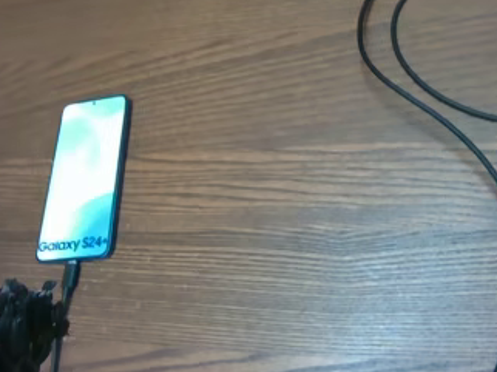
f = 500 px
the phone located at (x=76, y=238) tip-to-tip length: 15.5 cm
